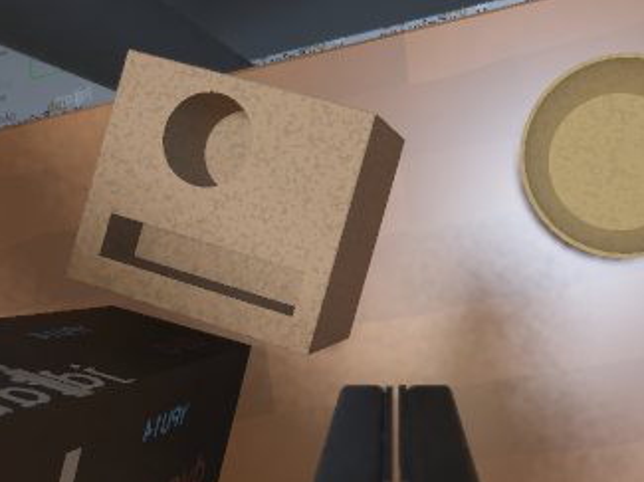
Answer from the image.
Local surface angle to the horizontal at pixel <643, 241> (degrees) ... 63
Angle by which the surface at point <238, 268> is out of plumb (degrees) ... 90
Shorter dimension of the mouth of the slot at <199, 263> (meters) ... 0.015
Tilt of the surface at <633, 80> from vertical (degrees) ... 30
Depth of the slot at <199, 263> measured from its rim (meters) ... 0.022
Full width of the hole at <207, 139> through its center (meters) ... 0.031
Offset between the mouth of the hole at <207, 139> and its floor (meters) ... 0.032
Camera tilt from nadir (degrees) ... 16
